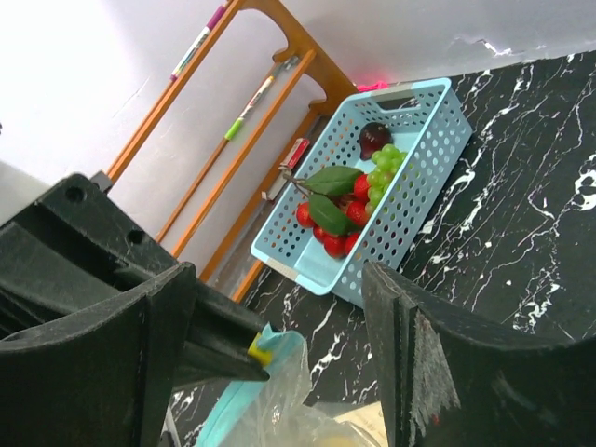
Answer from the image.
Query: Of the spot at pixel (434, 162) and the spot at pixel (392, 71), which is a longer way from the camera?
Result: the spot at pixel (392, 71)
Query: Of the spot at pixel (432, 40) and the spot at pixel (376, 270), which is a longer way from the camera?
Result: the spot at pixel (432, 40)
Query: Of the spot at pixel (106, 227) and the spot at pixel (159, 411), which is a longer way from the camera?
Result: the spot at pixel (106, 227)
